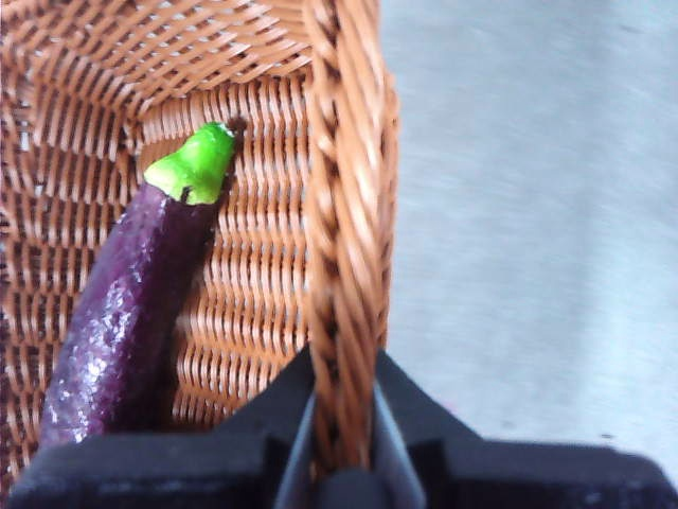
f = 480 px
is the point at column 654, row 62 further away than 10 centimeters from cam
yes

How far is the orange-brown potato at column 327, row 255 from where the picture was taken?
The camera can't see the orange-brown potato from here.

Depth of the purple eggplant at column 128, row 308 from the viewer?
18.6 centimeters

